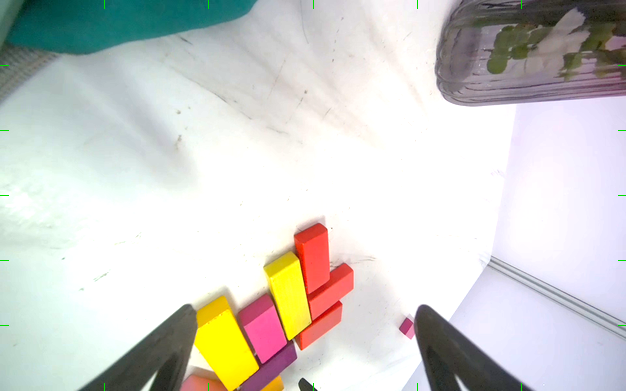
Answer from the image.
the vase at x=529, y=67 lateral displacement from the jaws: Right 17.9 cm.
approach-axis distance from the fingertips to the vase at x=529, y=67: 13.9 cm.
